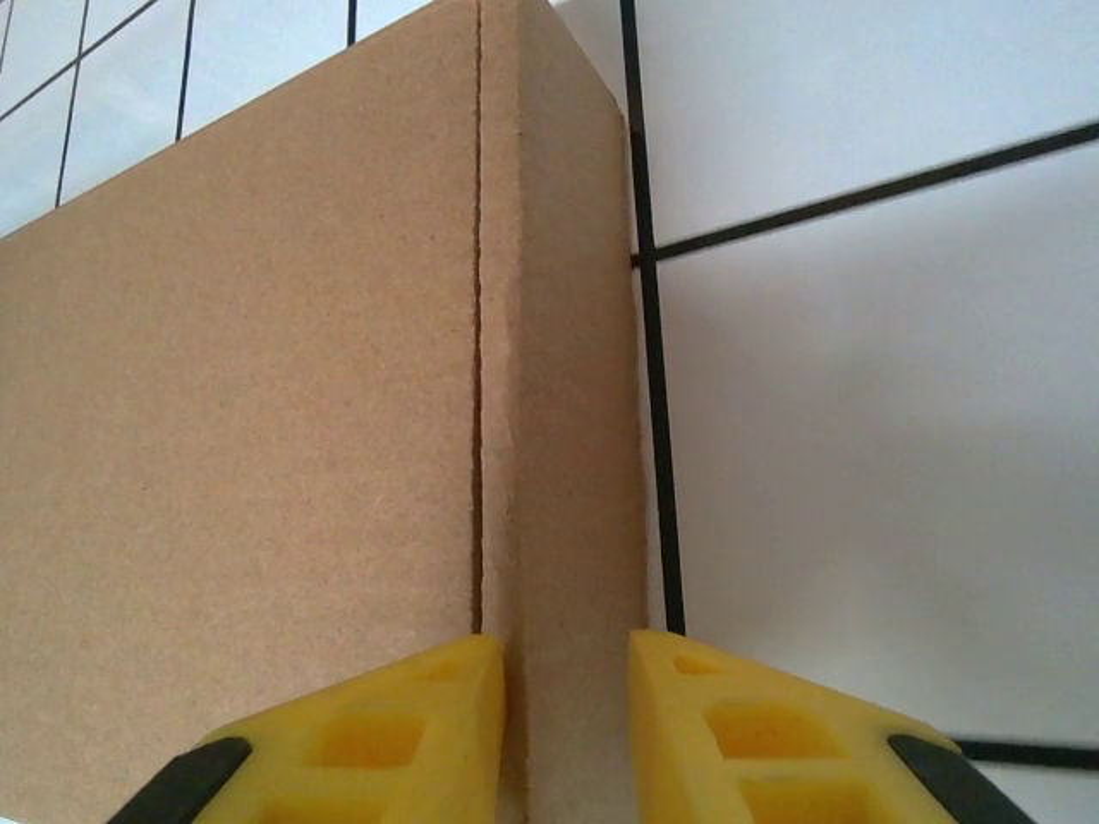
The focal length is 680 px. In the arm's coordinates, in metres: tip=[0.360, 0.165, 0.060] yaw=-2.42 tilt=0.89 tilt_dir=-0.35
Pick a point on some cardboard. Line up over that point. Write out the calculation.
Cardboard: pixel (318, 356)
Where the gripper would land: (567, 668)
Offset right in the picture ≈ -0.049 m
Offset up in the picture ≈ 0.055 m
Picture right, in the arm's axes = (cos(yaw), sin(yaw)) = (cos(-2.42), sin(-2.42)) = (-0.751, -0.661)
Picture up, in the arm's axes = (-sin(yaw), cos(yaw)) = (0.661, -0.751)
Move = offset right × picture right + offset up × picture up = -0.049 × (-0.751, -0.661) + 0.055 × (0.661, -0.751) = (0.073, -0.009) m
Target = tip + move = (0.360, 0.165) + (0.073, -0.009) = (0.433, 0.156) m
Length of the move = √(0.073² + (-0.009)²) = 0.074 m
Lined up already (within 0.02 m)? 0.074 ≥ 0.02, so no
